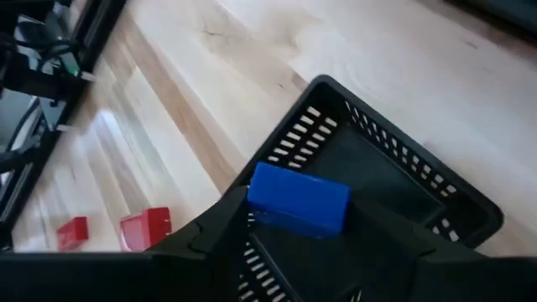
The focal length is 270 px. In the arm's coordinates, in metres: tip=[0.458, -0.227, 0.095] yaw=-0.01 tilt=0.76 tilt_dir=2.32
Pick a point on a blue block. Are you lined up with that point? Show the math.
Blue block: at (299, 199)
Going straight down, the gripper lands at: (295, 199)
Gap right in the picture ≈ 0.010 m
Gap up in the picture ≈ 0.000 m
Picture right, in the arm's axes = (cos(yaw), sin(yaw)) = (cos(-0.01), sin(-0.01)) = (1.000, -0.010)
Picture up, in the arm's axes = (-sin(yaw), cos(yaw)) = (0.010, 1.000)
Move = gap right * picture right + gap up * picture up = 0.010 * (1.000, -0.010) + 0.000 * (0.010, 1.000) = (0.010, 0.000) m
Goal = tip + move = (0.458, -0.227) + (0.010, 0.000) = (0.468, -0.227) m
Length of the move = sqrt(0.010^2 + 0.000^2) = 0.010 m
Lined up (within 0.02 m)? 0.010 < 0.02, so yes
